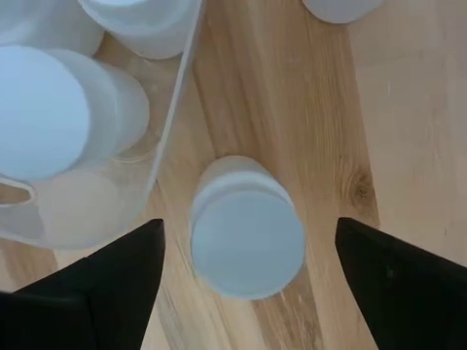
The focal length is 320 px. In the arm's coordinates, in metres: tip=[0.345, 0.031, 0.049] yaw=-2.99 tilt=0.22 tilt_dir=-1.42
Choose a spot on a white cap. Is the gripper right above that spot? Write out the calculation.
White cap: pixel (247, 246)
Going straight down, the gripper lands at: (254, 233)
Error right in the image: about -0.003 m
Error up in the image: about 0.000 m
Image right, in the arm's axes = (cos(yaw), sin(yaw)) = (cos(-2.99), sin(-2.99)) = (-0.989, -0.151)
Image up, in the arm's axes = (-sin(yaw), cos(yaw)) = (0.151, -0.989)
Move = error right * image right + error up * image up = -0.003 * (-0.989, -0.151) + 0.000 * (0.151, -0.989) = (0.003, 0.000) m
New position = tip + move = (0.345, 0.031) + (0.003, 0.000) = (0.348, 0.031) m
Length of the move = sqrt(0.003^2 + 0.000^2) = 0.003 m
Lined up (within 0.02 m)? 0.003 < 0.02, so yes
